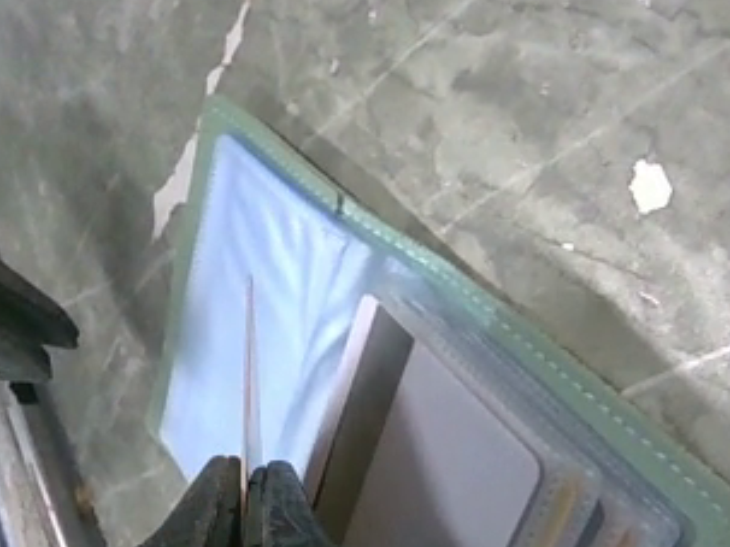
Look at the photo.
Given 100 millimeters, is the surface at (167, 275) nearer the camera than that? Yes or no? no
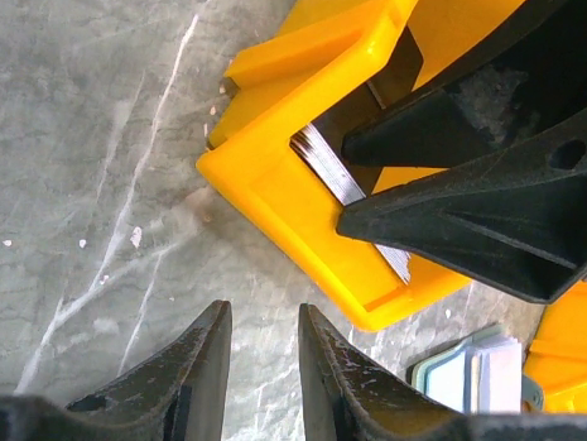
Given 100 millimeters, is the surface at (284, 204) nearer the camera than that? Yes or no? no
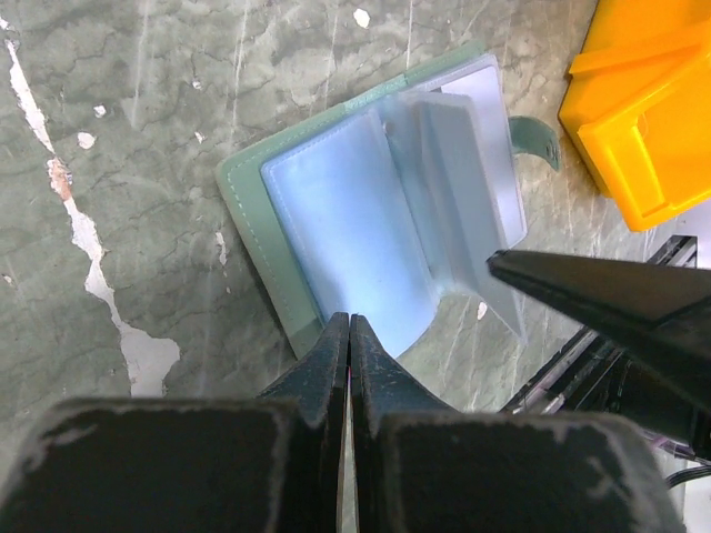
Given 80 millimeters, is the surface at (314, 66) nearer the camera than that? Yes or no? no
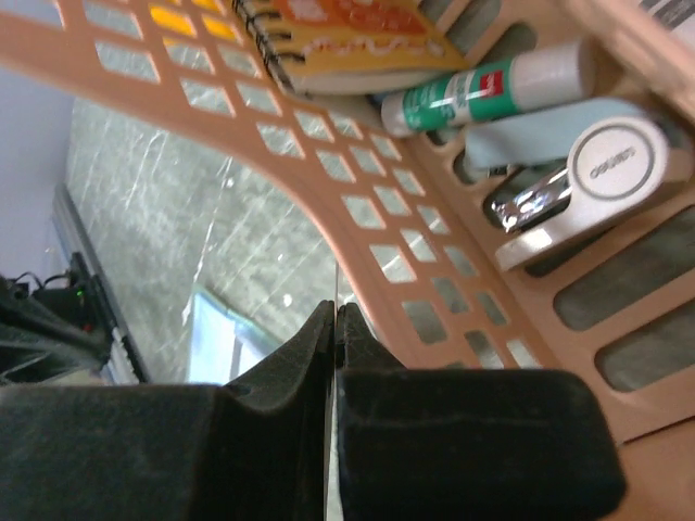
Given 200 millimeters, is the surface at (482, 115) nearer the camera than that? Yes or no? yes
